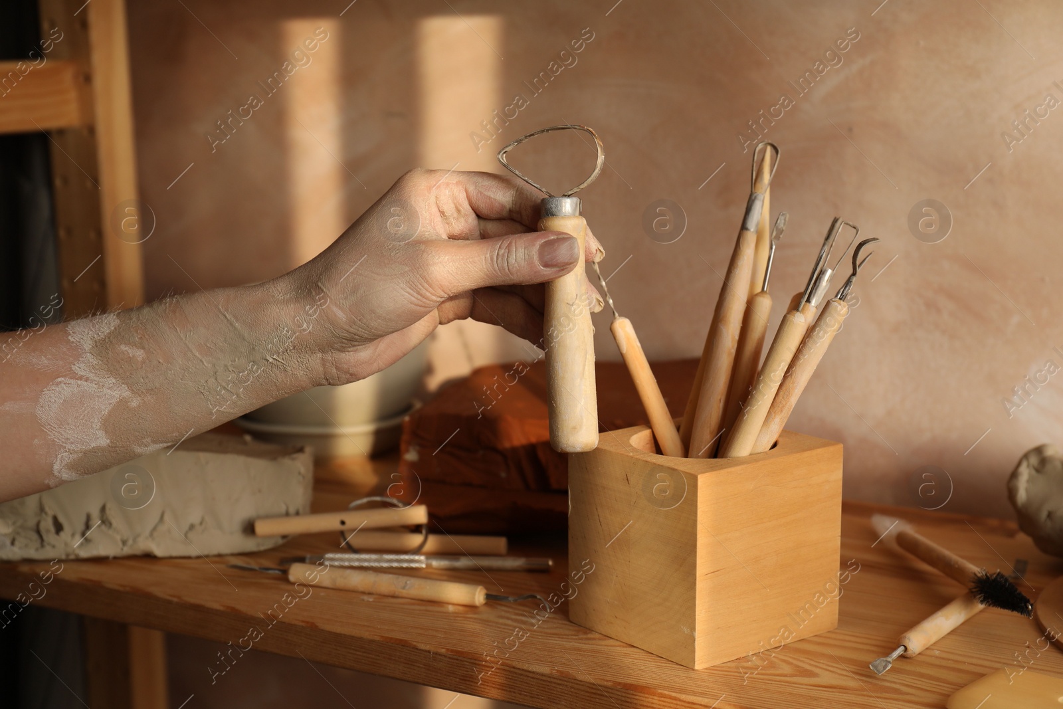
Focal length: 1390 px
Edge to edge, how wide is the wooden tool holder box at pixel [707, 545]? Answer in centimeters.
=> Approx. 12.4 cm.
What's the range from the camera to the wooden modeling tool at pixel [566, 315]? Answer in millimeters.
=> Approx. 819 mm.
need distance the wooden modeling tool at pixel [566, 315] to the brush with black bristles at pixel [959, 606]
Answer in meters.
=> Approx. 0.314 m.
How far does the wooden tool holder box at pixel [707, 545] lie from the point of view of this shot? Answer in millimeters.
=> Approx. 811 mm.
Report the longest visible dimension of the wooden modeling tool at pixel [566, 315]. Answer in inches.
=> Approx. 7.5 in.
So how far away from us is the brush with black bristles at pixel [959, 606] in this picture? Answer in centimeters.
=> Approx. 87.8 cm.
